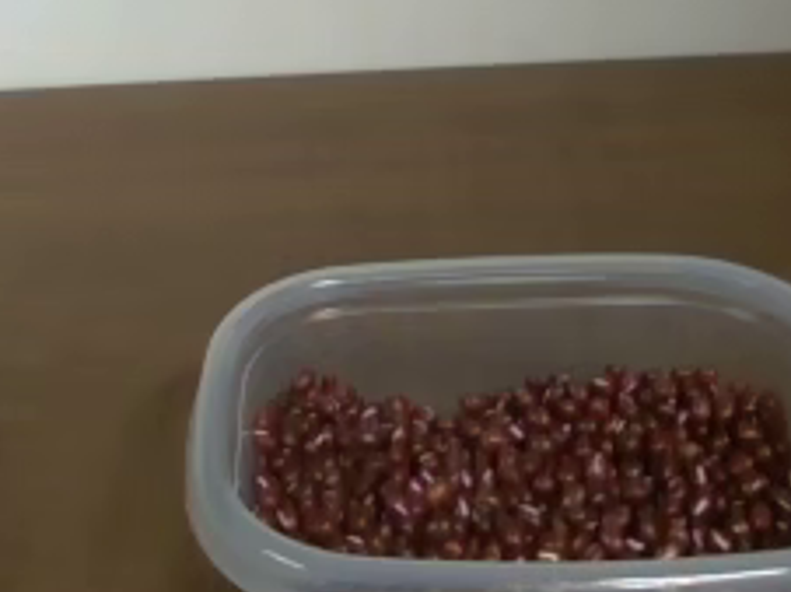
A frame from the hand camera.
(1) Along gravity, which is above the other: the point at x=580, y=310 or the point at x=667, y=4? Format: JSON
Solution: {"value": "point at x=580, y=310"}
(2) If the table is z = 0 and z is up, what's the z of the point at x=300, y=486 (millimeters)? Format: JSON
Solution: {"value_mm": 50}
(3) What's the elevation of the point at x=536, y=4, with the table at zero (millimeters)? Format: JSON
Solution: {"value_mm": 32}
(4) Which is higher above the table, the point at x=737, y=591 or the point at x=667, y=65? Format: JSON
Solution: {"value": "point at x=737, y=591"}
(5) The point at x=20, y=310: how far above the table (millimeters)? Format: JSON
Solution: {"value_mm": 0}
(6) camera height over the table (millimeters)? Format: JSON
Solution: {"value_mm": 249}
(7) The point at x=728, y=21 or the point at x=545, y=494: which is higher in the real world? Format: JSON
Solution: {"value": "point at x=545, y=494"}
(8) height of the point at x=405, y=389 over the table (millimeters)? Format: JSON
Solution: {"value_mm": 44}
